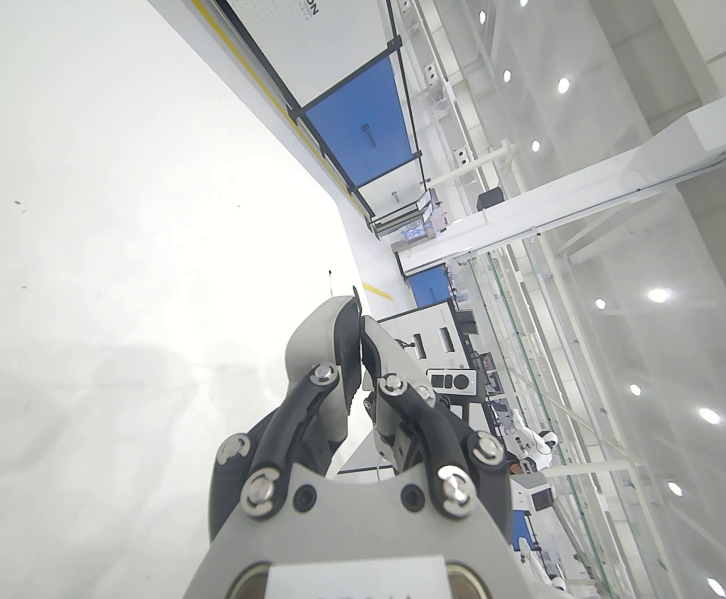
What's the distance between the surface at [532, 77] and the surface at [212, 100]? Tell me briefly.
From the surface at [532, 77] to the surface at [212, 100] it is 14.7 ft.

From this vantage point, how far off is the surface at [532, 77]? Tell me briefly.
In this image, the depth of the surface at [532, 77] is roughly 10.1 ft.

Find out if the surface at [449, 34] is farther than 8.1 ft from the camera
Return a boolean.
true

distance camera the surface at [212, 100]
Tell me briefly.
The distance from the camera to the surface at [212, 100] is 1.1 ft.

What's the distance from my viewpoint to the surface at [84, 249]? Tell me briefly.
The distance from the camera to the surface at [84, 249] is 0.5 ft.

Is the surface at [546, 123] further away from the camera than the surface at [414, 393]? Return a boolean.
true

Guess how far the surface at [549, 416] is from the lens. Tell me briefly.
The surface at [549, 416] appears at a camera distance of 14.0 ft.

